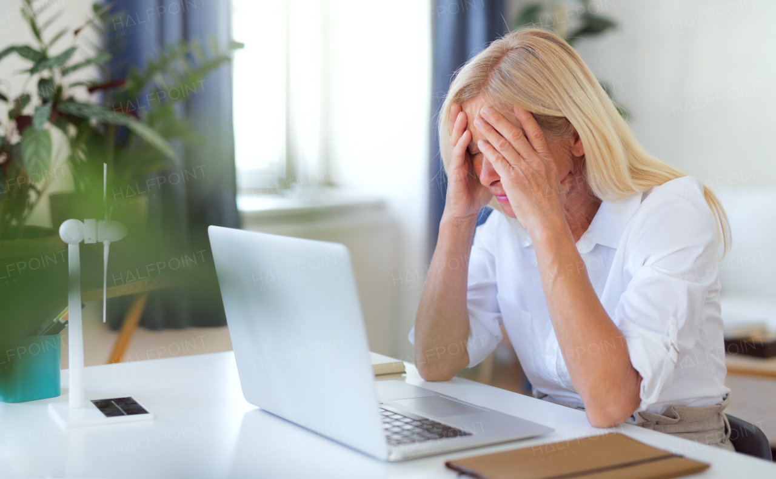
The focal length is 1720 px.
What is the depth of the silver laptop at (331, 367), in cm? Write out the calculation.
Endpoints: (209, 226), (466, 450)
Actual size ~ 37.9 cm
Apparent size = sqrt((466 - 209)**2 + (450 - 226)**2) = 341 px
Distance = focal length * actual size / apparent size = 1720 * 37.9 / 341 = 191.2 cm
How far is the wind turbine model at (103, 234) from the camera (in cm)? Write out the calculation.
Endpoints: (79, 219), (100, 424)
Actual size ~ 24.2 cm
Apparent size = sqrt((100 - 79)**2 + (424 - 219)**2) = 206 px
Distance = focal length * actual size / apparent size = 1720 * 24.2 / 206 = 202.1 cm
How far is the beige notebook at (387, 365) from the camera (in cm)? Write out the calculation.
Endpoints: (371, 365), (405, 365)
Actual size ~ 4.3 cm
Apparent size = 405 - 371 = 34 px
Distance = focal length * actual size / apparent size = 1720 * 4.3 / 34 = 217.5 cm
